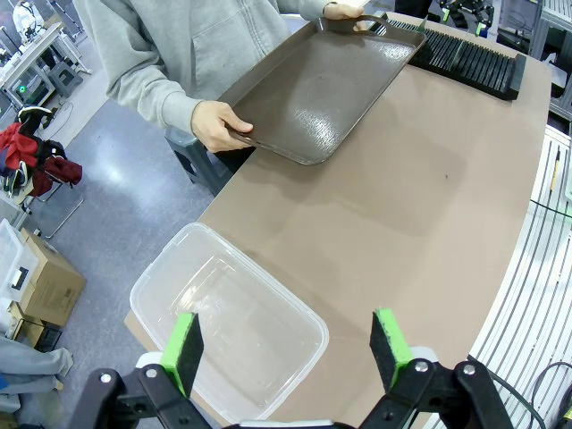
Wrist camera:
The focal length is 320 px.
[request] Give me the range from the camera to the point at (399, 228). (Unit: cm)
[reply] 56.6 cm
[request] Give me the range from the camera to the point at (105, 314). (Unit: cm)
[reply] 162.4 cm
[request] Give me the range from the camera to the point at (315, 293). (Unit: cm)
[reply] 55.1 cm
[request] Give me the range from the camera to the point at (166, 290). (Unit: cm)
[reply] 57.5 cm
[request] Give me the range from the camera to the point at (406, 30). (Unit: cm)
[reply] 53.5 cm
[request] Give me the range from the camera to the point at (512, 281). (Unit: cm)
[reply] 58.1 cm
